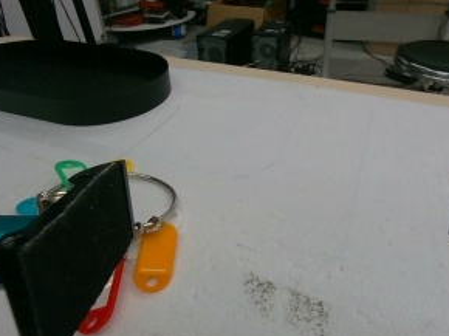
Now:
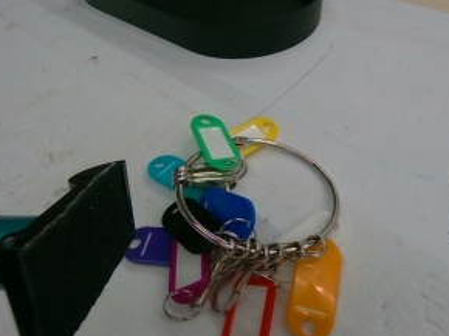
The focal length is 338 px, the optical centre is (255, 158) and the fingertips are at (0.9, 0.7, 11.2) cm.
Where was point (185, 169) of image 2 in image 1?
[47, 194]
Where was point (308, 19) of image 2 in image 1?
[157, 90]
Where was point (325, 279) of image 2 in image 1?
[165, 247]
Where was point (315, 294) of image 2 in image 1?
[156, 258]
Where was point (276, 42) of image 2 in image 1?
[133, 109]
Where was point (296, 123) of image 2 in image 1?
[148, 159]
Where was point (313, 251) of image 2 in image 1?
[152, 227]
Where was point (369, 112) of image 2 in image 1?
[204, 144]
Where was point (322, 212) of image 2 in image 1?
[165, 209]
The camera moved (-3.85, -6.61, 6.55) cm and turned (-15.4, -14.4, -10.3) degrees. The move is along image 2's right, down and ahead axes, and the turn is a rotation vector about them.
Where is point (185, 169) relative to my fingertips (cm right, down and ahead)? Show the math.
Same point in image 1: (47, 194)
Lens distortion: small
Without the rotation = (47, 194) rotated by (15.4, 14.4, 10.3) degrees = (153, 76)
Shift in y = 76 - 169 = -93 px
Pixels from centre = 76 - 158 = -82 px
Depth = (focal length · move down - pixels from centre · move ahead) / shift = (338 · (-6.61) - (-82) · 6.55) / (-93) = (-2234.18 - (-537.1)) / (-93) = -1697.08 / (-93) = 18.2 cm
Right of the camera = (x - centre x) · depth / focal length = (185 - 255) · 18.2 / 338 = -3.8 cm
Down from the camera = (y - centre y) · depth / focal length = (169 - 158) · 18.2 / 338 = 0.6 cm
From the fingertips = (right, down, depth) - fingertips = (-3.8, 0.6, 18.2) - (0.9, 0.7, 11.2) = (-4.7, -0.1, 7.0) cm
Would the fingertips close on that exact spot? no
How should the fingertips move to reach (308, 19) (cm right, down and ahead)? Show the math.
Same point in image 1: (157, 90)
Lens distortion: small
Without the rotation = (157, 90) rotated by (15.4, 14.4, 10.3) degrees = (262, -18)
Shift in x = 262 - 308 = -46 px
Pixels from centre = 262 - 255 = 7 px
Depth = (focal length · move right - pixels from centre · move ahead) / shift = (338 · (-3.85) - 7 · 6.55) / (-46) = (-1301.3 - 45.85) / (-46) = -1347.15 / (-46) = 29.3 cm
Right of the camera ≈ 4.7 cm
Down from the camera ≈ -12.2 cm
From the fingertips = (right, down, depth) - fingertips = (4.7, -12.2, 29.3) - (0.9, 0.7, 11.2) = (3.8, -12.9, 18.1) cm
Would the fingertips close on that exact spot? no
